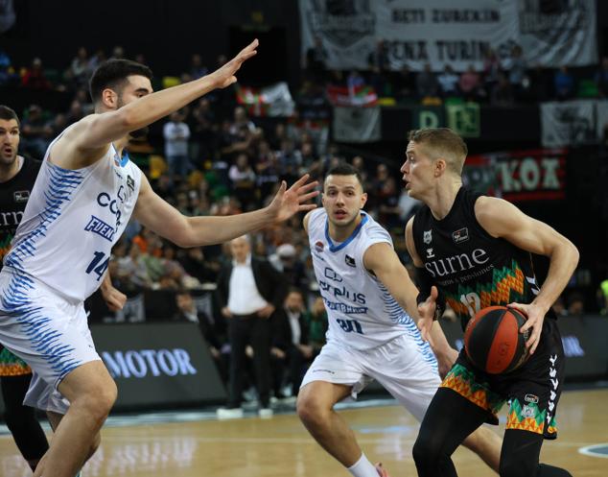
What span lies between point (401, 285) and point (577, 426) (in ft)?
17.5

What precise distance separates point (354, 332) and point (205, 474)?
183 centimetres

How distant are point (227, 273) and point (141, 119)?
29.2 ft

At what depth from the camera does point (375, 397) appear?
621 inches

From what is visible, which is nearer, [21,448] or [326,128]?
[21,448]

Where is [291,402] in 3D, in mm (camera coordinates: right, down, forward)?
(-167, 2119, 14781)

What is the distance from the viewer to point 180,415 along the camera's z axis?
1341 cm

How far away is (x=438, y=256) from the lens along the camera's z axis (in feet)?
19.8

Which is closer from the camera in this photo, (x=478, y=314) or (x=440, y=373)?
(x=478, y=314)

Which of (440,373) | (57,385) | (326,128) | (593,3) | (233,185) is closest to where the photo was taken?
(57,385)

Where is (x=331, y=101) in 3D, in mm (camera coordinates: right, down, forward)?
(669, -3355, 27984)

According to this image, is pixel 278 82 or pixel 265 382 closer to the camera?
pixel 265 382

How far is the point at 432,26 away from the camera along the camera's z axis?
30.9 m

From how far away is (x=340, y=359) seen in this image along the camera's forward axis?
7613mm

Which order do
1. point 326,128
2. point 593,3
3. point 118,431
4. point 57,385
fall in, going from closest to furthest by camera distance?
point 57,385 < point 118,431 < point 326,128 < point 593,3

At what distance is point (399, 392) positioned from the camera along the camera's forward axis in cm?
755

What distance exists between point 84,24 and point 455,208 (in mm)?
21614

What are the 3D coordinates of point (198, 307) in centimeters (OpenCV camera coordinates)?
(-147, 96, 1598)

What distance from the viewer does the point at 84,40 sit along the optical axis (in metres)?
26.2

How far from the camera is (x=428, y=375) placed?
24.6 feet

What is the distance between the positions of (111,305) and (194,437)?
4.57 m

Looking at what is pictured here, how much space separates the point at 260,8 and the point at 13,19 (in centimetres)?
672

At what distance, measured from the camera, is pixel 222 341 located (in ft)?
49.7
